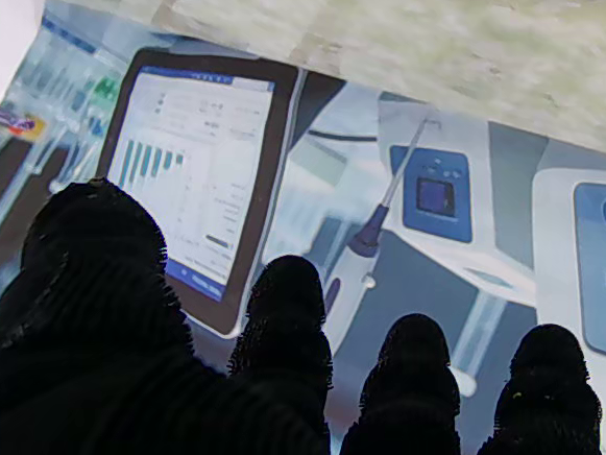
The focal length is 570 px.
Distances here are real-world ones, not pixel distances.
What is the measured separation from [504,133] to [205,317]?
0.44m

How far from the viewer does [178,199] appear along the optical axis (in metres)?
0.85

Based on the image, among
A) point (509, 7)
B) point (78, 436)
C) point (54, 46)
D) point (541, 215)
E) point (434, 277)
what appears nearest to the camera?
point (78, 436)

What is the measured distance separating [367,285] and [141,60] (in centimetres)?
59.9

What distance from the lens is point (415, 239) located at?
0.63 m

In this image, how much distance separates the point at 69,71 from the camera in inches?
42.53

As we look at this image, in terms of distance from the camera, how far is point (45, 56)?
111.4 centimetres

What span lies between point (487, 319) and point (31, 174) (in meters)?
0.81

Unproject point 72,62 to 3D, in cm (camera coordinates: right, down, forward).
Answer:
(-40.8, -30.1, 108.6)

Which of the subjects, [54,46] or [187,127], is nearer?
[187,127]

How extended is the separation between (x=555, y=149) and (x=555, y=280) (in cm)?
13.8

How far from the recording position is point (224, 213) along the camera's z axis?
79.6 centimetres

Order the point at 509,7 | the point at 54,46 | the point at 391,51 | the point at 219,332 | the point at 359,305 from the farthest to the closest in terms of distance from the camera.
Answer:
the point at 54,46 > the point at 219,332 > the point at 359,305 > the point at 391,51 > the point at 509,7

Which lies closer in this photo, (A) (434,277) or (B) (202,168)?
(A) (434,277)

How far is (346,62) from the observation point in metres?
0.58

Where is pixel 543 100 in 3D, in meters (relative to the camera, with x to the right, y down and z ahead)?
(0.190, -0.099, 0.419)

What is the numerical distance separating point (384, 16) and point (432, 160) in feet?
0.88

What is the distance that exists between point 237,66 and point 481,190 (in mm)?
444

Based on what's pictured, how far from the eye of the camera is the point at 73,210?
0.308ft

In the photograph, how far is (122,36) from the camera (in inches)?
41.01

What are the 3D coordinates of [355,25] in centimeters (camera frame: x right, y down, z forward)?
(4.3, -16.3, 44.9)

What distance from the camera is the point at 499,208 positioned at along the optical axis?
1.905 ft
